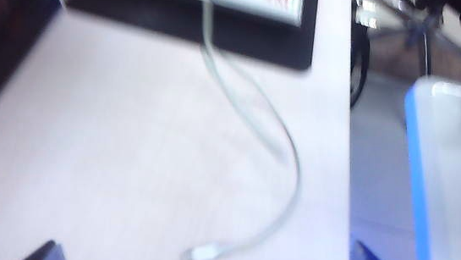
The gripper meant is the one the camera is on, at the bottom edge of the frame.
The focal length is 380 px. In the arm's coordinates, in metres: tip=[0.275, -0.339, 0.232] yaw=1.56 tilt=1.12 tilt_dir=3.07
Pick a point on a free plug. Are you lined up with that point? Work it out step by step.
Free plug: at (200, 256)
Spot straight below the gripper: below the image
Gap right in the image ≈ 0.006 m
Gap up in the image ≈ 0.045 m
Image right, in the arm's axes = (cos(yaw), sin(yaw)) = (cos(1.56), sin(1.56)) = (0.011, 1.000)
Image up, in the arm's axes = (-sin(yaw), cos(yaw)) = (-1.000, 0.011)
Move = gap right * image right + gap up * image up = 0.006 * (0.011, 1.000) + 0.045 * (-1.000, 0.011) = (-0.045, 0.006) m
Target = tip + move = (0.275, -0.339) + (-0.045, 0.006) = (0.230, -0.333) m
Length of the move = sqrt((-0.045)^2 + 0.006^2) = 0.045 m
Lined up (within 0.02 m)? 0.045 >= 0.02, so no
